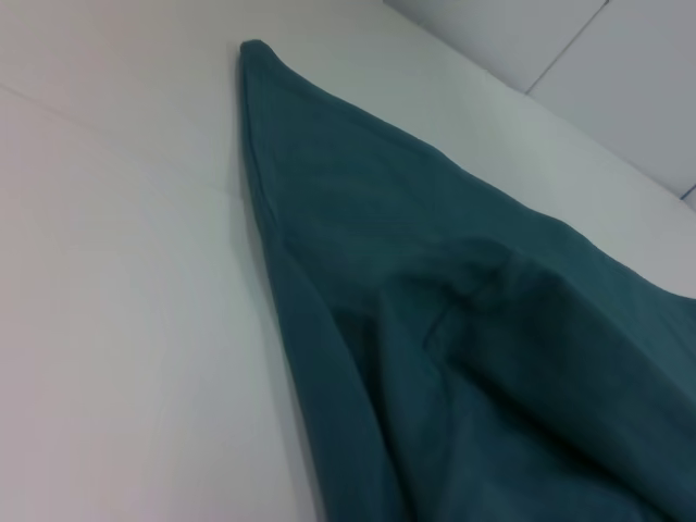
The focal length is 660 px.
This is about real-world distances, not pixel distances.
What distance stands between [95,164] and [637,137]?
927 mm

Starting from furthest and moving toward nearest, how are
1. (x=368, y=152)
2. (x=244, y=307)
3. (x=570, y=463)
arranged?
(x=368, y=152)
(x=570, y=463)
(x=244, y=307)

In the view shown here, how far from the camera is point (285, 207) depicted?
1.132 ft

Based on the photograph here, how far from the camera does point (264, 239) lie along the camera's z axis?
0.316 metres

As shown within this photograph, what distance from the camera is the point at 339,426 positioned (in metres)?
0.253

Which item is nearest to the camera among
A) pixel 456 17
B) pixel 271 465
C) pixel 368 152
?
pixel 271 465

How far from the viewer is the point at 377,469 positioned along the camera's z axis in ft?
0.817

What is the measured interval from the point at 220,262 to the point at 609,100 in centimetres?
83.7

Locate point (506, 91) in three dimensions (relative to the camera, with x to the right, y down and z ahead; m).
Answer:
(0.218, -0.228, 0.876)

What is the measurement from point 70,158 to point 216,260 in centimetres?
7.3

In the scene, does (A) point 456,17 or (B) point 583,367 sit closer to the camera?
(B) point 583,367

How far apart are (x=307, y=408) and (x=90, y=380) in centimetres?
8.2

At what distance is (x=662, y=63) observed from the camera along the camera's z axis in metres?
0.933

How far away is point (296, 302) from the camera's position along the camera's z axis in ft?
0.950

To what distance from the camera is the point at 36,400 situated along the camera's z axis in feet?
0.635

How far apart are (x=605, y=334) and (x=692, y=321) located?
364mm

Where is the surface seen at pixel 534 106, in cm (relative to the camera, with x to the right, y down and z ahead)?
(26.7, -21.9, 91.7)

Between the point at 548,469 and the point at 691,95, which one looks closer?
the point at 548,469

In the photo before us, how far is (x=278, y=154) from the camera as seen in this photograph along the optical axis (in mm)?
380

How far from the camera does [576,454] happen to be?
1.106ft

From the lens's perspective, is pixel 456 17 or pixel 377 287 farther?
pixel 456 17

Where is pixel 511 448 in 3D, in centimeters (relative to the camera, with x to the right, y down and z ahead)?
(8.0, 8.6, 31.3)

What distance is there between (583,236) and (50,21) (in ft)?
1.528
